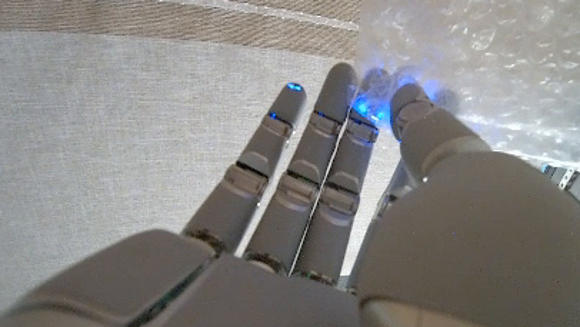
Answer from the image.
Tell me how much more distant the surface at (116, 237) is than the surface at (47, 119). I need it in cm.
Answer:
11.6
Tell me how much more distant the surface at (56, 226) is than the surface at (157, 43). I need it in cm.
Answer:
10.3
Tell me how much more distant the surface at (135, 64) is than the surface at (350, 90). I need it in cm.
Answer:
41.3
